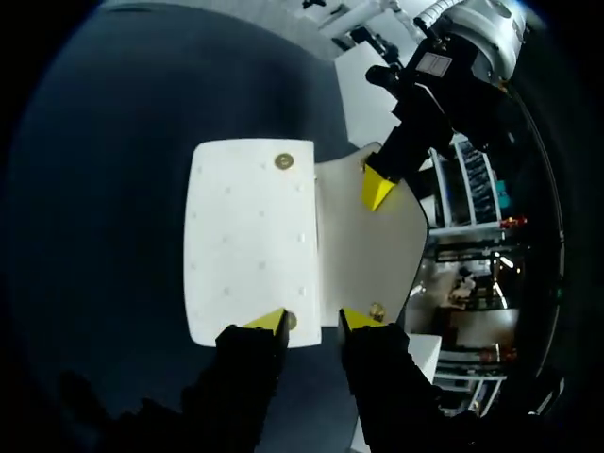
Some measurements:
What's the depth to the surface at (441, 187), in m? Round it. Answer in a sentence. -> Seen from the camera, the surface at (441, 187) lies at a depth of 2.10 m.
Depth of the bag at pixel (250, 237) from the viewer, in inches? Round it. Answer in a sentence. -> The bag at pixel (250, 237) sits 7 in from the camera.
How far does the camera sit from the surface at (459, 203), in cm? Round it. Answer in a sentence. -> The z-distance from the camera to the surface at (459, 203) is 196 cm.
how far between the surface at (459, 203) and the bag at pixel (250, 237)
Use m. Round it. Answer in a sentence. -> The Euclidean distance from the surface at (459, 203) to the bag at pixel (250, 237) measures 2.61 m.
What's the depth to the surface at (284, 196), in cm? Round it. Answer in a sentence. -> The distance between the lens and the surface at (284, 196) is 18 cm.
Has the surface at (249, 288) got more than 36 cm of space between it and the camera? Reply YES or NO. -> NO.
